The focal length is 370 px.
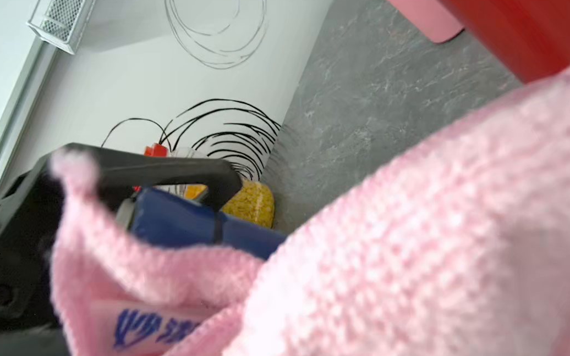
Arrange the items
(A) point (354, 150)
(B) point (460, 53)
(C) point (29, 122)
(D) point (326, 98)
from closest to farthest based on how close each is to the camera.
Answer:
(B) point (460, 53)
(A) point (354, 150)
(D) point (326, 98)
(C) point (29, 122)

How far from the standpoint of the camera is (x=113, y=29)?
0.668m

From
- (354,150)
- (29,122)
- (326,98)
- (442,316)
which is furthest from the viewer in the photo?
(29,122)

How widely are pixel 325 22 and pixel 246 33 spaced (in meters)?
0.156

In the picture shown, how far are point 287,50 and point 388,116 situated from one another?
0.419 meters

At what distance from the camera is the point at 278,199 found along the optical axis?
59.8 centimetres

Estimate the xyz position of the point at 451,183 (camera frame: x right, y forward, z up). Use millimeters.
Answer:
(19, 41, -1)

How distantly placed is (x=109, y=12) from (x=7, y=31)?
0.149 m

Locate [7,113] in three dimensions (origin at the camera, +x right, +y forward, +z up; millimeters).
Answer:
(-421, 602, 90)

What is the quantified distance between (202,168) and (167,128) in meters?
0.594

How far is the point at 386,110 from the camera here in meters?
0.426

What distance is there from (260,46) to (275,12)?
0.071 meters

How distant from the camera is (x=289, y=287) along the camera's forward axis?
0.150 ft

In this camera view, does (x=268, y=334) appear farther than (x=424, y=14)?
No

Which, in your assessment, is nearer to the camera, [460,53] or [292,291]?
[292,291]

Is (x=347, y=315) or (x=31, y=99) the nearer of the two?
(x=347, y=315)

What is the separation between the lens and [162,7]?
27.31 inches

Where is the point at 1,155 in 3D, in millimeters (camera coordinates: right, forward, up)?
(-434, 602, 30)

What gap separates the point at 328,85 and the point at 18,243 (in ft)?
1.676

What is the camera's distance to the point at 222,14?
0.732m

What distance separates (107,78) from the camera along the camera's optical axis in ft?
2.200

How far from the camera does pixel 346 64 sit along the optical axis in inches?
22.23

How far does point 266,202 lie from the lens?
57.7cm
